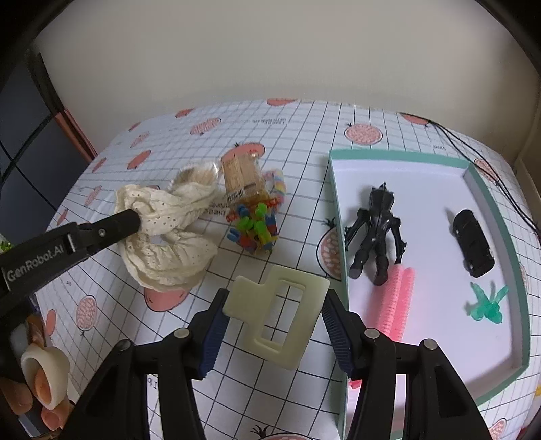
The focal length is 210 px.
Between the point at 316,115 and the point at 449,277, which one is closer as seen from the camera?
the point at 449,277

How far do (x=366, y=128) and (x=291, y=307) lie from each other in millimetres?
312

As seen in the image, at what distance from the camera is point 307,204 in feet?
0.759

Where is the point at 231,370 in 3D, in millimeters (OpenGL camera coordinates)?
(-37, -116, -155)

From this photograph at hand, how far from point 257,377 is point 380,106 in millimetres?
515

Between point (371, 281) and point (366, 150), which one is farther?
point (366, 150)

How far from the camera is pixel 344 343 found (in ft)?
0.250

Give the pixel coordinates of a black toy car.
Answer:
(473, 244)

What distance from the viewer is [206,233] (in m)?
0.236

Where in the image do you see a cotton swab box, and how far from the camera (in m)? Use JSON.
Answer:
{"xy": [200, 176], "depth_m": 0.250}

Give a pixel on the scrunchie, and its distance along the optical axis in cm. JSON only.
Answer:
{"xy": [169, 237], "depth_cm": 16.4}

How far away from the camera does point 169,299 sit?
20.0 cm

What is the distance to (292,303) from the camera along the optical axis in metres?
0.179

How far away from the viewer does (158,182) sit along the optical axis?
31.7 cm

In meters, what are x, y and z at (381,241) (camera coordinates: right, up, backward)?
(0.096, -0.002, -0.168)

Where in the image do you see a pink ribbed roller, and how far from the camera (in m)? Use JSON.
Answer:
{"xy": [397, 301], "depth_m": 0.138}

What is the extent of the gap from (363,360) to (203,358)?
0.203 ft

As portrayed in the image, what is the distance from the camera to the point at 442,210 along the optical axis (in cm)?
19.1

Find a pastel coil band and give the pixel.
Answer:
[279,184]

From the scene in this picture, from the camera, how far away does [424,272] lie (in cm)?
16.3

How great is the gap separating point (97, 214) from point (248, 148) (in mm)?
344
